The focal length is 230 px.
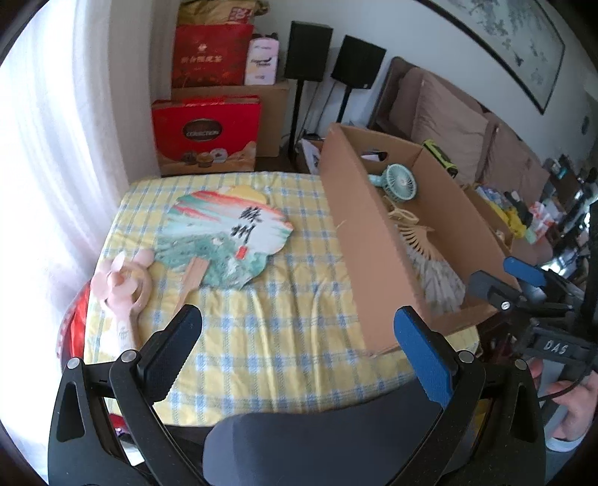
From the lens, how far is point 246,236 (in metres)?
0.32

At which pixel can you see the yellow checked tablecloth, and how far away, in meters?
(284,322), 0.258 meters

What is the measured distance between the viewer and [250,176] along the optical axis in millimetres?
415

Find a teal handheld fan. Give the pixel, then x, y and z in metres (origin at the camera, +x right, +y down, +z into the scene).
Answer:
[400, 182], at (0.217, -0.123, 0.444)

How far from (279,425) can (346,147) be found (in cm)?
36.7

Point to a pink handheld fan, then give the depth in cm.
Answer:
(125, 288), 21.1 cm

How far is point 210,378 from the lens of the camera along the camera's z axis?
0.659ft

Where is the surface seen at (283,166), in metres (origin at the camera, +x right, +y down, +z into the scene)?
(-0.048, -0.257, 0.774)

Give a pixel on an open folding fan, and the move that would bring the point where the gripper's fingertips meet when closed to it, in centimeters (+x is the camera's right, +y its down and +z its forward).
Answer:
(437, 276), offset (23.5, 2.5, 20.2)

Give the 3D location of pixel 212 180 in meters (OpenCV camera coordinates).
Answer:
(-0.156, -0.110, 0.393)

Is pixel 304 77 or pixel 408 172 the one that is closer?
pixel 408 172

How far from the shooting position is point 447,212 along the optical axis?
388 mm

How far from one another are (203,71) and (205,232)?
531mm

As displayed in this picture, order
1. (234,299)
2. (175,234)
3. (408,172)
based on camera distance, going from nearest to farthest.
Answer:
(234,299), (175,234), (408,172)

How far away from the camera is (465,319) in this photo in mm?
175

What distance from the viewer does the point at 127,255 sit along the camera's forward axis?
0.890 feet

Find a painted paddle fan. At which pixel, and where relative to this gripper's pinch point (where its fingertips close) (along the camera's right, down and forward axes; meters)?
[224, 239], offset (-0.101, -0.037, 0.179)

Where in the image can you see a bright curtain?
[49, 187]

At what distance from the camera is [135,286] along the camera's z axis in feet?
0.71

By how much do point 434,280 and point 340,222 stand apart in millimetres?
185

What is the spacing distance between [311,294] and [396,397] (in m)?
0.17

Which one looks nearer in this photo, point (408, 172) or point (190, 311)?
point (190, 311)

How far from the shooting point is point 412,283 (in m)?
0.19
